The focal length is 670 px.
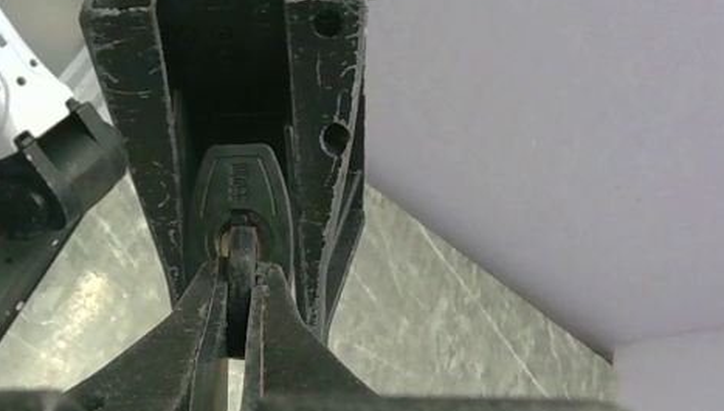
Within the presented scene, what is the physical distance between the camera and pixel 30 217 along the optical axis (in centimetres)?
46.2

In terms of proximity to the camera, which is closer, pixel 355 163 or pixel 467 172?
pixel 355 163

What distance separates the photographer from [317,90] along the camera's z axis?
185 mm

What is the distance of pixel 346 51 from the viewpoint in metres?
0.181

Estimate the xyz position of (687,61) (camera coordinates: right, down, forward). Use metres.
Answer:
(0.279, -0.126, 0.624)

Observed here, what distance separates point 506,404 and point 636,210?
0.798 m

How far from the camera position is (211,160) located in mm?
187

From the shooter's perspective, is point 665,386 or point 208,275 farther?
point 665,386

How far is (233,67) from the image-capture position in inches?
7.48

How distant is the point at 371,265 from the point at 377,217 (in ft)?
0.208

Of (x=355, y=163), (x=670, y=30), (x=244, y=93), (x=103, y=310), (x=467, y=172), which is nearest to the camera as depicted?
(x=244, y=93)

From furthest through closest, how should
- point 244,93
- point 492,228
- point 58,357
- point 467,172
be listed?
point 492,228, point 467,172, point 58,357, point 244,93

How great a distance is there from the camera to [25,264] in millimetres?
527

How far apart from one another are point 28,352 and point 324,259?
1.393 feet

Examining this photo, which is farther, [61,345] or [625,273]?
[625,273]

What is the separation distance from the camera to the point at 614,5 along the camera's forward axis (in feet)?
1.971

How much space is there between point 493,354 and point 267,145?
2.282ft

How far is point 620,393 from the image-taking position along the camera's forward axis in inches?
37.21

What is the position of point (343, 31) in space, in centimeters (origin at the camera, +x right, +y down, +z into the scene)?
(-0.5, -4.6, 17.8)

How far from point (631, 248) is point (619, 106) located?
0.219 meters

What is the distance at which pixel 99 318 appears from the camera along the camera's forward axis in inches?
22.16

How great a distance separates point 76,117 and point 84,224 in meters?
0.156

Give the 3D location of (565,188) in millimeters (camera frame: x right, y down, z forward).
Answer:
(220, -19, 781)
